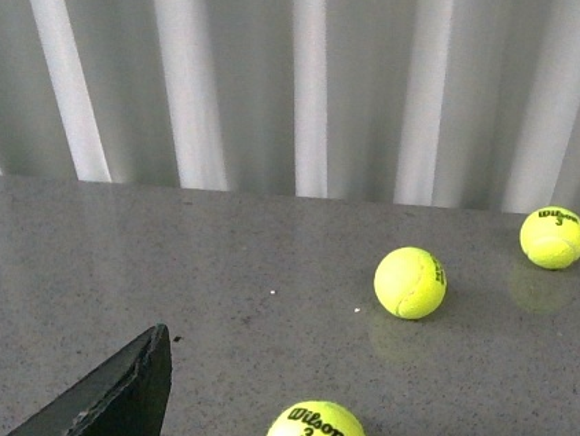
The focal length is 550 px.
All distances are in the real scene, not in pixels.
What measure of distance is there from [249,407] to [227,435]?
0.096 feet

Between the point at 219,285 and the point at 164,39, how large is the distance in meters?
0.30

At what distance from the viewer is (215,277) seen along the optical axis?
57.3 cm

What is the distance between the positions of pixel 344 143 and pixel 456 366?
0.32 meters

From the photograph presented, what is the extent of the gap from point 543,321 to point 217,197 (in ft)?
1.39

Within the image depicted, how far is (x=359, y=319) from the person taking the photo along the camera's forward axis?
510 millimetres

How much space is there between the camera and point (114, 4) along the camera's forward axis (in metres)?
0.66

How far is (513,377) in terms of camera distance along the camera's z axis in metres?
0.45

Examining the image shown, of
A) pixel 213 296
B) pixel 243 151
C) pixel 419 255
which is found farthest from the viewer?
pixel 243 151

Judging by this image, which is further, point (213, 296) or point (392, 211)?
point (392, 211)

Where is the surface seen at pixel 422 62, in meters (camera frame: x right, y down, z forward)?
(0.151, -0.176, 0.615)

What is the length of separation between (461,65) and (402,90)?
0.07 metres

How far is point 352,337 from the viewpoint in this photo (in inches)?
19.27

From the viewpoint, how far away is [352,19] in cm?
60.8

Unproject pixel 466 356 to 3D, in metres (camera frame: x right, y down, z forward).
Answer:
(0.155, 0.122, 0.466)

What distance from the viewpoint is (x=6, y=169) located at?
0.82m

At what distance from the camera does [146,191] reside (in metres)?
0.74

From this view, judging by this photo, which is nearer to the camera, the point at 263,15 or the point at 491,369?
the point at 491,369

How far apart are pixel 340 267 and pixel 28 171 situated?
504mm

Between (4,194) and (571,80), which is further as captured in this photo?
(4,194)

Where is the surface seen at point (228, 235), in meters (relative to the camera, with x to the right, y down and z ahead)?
(-0.069, 0.021, 0.646)

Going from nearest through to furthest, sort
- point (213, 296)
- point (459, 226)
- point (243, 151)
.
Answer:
point (213, 296) < point (459, 226) < point (243, 151)

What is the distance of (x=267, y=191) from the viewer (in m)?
0.75
